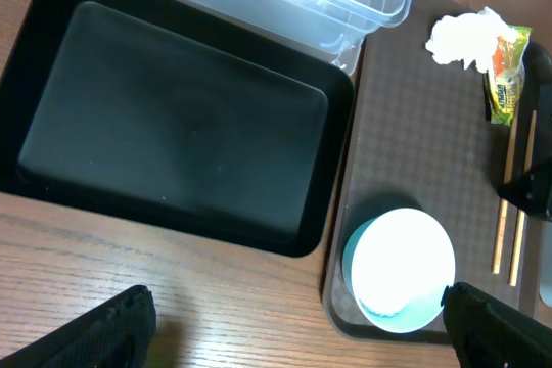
Query: Would cropping away the left half of this picture keep the part of the brown serving tray at (x=427, y=153) in view?
Result: yes
Query: Would a small move of the gripper to the camera's left take it farther from the white tissue?
Result: yes
Query: Of two statements, 'the black tray at (x=166, y=123) is left of the centre' and 'the black tray at (x=166, y=123) is right of the centre', which is true, the second or the first?
Result: the first
